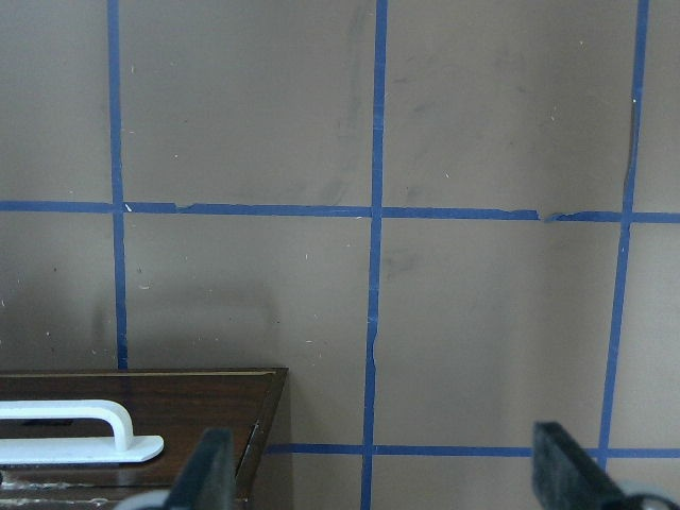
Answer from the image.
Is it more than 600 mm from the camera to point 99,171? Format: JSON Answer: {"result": false}
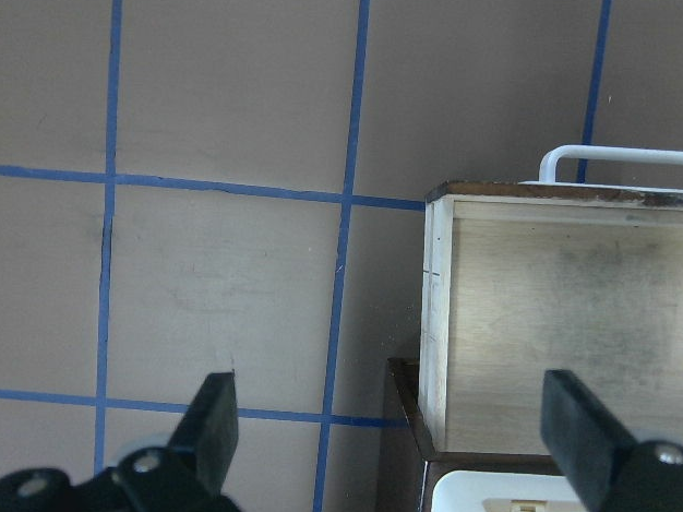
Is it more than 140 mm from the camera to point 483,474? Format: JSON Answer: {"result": true}
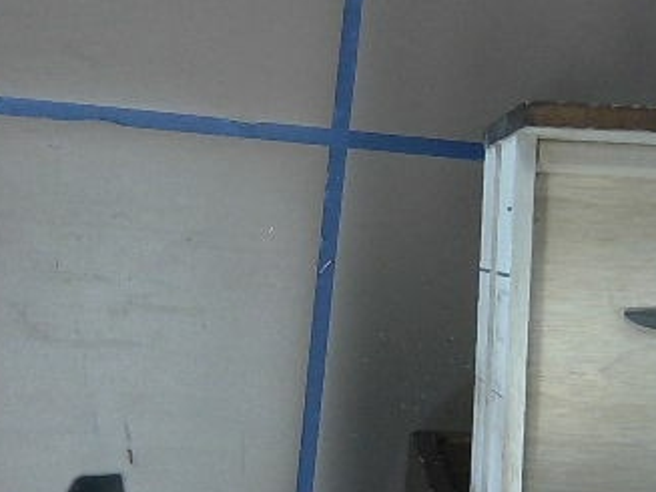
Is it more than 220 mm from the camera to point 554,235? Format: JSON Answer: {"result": true}
